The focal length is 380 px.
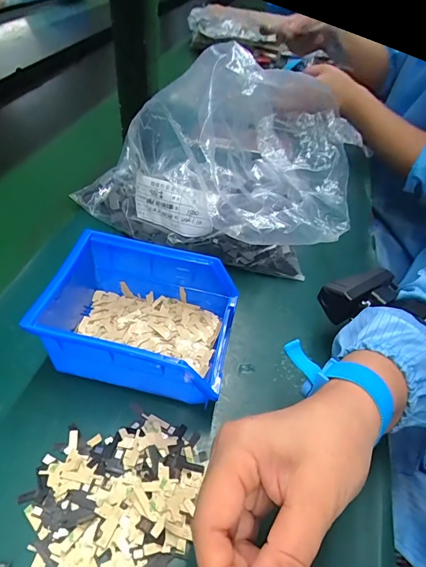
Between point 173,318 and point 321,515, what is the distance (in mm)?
202

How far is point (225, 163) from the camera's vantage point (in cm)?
36.2

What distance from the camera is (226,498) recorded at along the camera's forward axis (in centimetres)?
16.5

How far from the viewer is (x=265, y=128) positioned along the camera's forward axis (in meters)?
0.445

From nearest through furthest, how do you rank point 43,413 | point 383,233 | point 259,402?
point 43,413 < point 259,402 < point 383,233

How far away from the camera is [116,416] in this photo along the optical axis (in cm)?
28.5

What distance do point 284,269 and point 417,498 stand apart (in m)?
0.239

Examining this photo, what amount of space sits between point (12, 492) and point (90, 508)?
0.054 m

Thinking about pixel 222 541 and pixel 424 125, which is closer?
pixel 222 541

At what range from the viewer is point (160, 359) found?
0.798 feet

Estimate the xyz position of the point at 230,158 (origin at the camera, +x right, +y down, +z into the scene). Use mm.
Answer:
(17, -117, 352)

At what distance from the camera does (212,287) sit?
331mm

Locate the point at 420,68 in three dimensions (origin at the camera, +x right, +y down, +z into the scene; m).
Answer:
(0.328, -0.341, 0.594)

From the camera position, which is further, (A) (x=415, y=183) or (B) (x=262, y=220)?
(A) (x=415, y=183)

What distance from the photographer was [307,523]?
0.161 metres

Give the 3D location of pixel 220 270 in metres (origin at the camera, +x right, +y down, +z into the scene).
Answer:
(0.006, -0.011, 0.319)

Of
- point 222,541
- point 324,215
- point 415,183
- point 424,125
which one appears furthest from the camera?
point 424,125

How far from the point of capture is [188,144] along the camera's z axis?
33.9 centimetres

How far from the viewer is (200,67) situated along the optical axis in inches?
13.79

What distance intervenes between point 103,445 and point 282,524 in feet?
0.492

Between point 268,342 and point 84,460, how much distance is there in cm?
18.1

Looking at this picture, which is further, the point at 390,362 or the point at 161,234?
the point at 161,234

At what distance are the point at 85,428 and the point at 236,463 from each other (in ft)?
0.498
